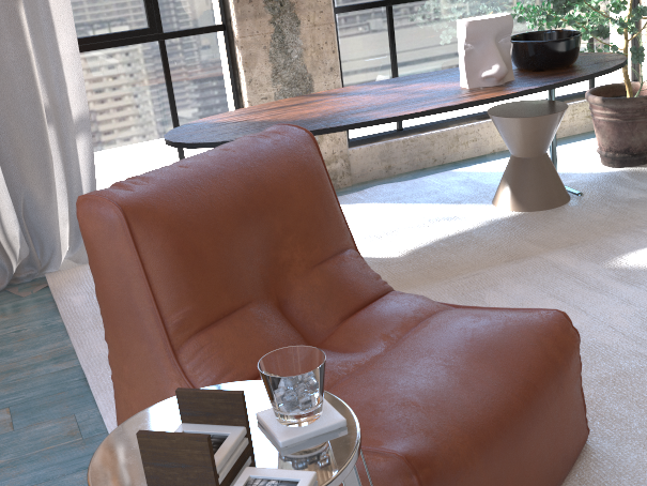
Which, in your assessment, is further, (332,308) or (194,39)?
(194,39)

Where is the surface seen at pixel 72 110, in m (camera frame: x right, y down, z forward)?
(-0.98, -0.52, 3.78)

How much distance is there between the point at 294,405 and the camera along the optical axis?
1229 millimetres

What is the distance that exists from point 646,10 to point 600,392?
2.19 meters

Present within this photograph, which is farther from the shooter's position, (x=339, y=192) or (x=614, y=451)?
(x=339, y=192)

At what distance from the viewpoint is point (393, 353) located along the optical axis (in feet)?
6.69

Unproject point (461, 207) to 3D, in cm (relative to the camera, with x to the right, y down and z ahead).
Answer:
(59, -15, 404)

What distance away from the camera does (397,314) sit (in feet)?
7.17

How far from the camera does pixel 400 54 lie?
180 inches

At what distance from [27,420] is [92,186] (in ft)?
4.58

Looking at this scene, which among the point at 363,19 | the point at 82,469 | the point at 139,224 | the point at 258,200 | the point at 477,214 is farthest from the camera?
the point at 363,19

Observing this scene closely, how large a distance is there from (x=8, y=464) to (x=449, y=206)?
7.27 feet

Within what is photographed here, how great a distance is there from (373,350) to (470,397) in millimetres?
291

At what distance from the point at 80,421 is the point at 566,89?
10.9 ft

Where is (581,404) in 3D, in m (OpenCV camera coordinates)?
(0.59, 0.37, 2.15)

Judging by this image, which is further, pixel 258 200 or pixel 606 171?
pixel 606 171

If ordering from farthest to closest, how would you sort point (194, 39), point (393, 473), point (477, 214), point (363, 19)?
point (363, 19) → point (194, 39) → point (477, 214) → point (393, 473)

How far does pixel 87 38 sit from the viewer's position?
4011mm

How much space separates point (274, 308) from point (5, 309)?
1.75m

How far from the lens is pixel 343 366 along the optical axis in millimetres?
2001

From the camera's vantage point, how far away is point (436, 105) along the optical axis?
3484 mm

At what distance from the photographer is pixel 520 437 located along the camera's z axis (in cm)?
187

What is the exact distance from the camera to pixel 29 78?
361cm
